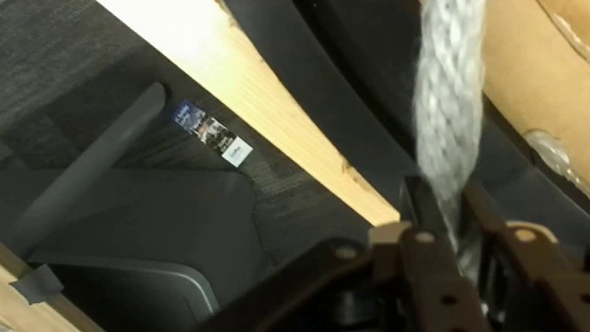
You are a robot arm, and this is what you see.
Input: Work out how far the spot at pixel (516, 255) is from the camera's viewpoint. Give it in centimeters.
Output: Approx. 11.4 centimeters.
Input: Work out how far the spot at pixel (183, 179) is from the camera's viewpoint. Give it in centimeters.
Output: Approx. 139.7 centimeters.
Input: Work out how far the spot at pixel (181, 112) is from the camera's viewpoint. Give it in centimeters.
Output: Approx. 134.5 centimeters.
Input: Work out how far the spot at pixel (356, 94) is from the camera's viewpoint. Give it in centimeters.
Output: Approx. 18.2 centimeters.
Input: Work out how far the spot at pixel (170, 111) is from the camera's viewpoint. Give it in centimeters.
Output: Approx. 135.4 centimeters.
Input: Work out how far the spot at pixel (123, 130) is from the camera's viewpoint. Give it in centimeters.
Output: Approx. 122.0 centimeters.
